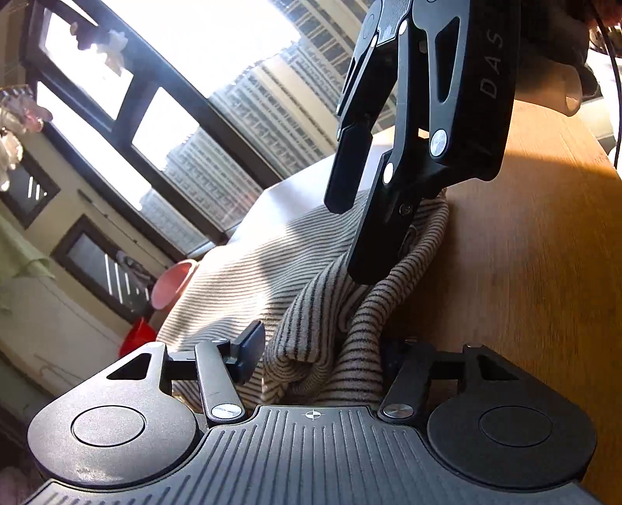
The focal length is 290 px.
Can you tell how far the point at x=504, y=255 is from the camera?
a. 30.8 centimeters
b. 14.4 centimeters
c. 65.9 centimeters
b
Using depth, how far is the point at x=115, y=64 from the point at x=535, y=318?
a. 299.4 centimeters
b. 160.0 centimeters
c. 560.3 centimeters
b
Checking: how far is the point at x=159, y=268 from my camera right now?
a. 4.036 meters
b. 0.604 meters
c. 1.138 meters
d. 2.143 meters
d
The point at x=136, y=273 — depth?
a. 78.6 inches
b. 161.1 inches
a
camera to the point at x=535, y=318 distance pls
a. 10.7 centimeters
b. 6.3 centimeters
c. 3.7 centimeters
a
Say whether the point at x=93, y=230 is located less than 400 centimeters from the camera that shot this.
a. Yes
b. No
a
